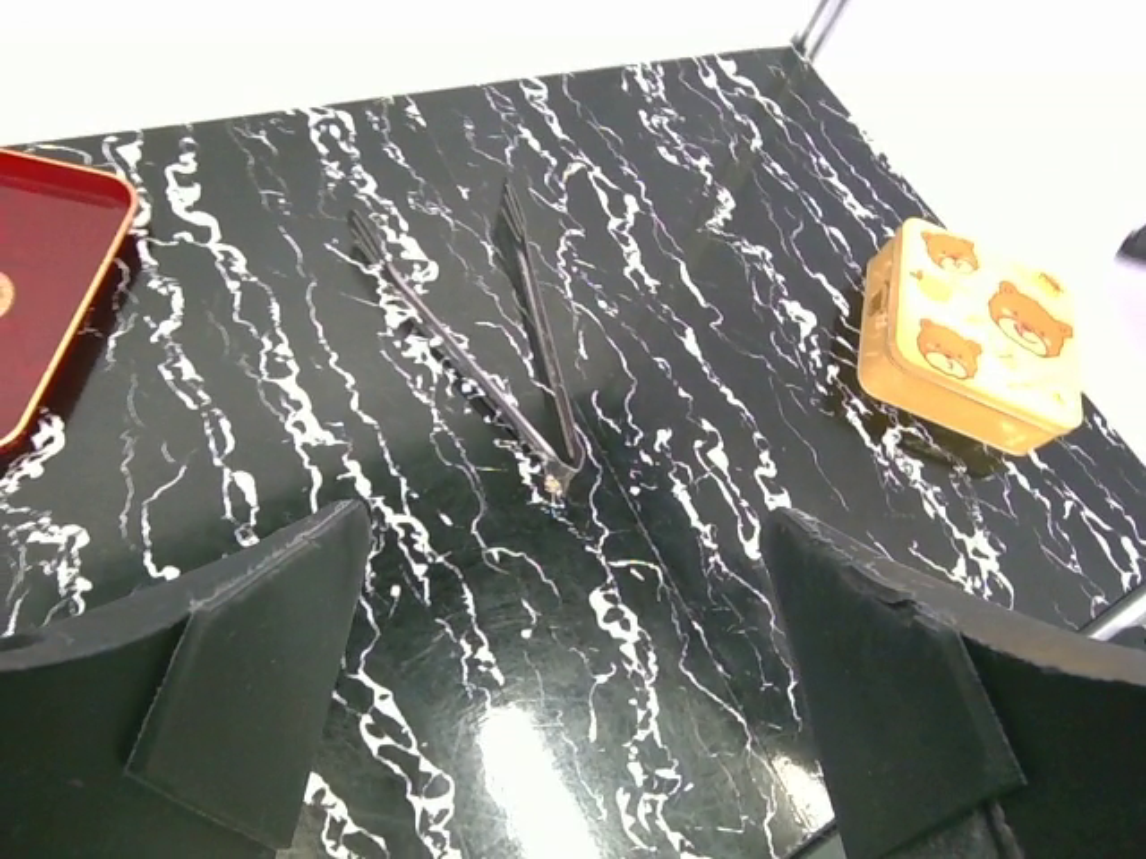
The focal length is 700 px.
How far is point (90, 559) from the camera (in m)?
0.42
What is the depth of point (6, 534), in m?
0.41
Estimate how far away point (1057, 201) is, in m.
0.71
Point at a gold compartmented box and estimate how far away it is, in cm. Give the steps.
Pixel: (969, 348)
Edges: (865, 295), (1080, 384)
Span in pixels = √((1080 − 865)² + (384 − 295)²) = 233 px
Real span ≈ 19.6 cm
Distance = focal length × real span / span in pixels = 700 × 19.6 / 233 = 58.9 cm
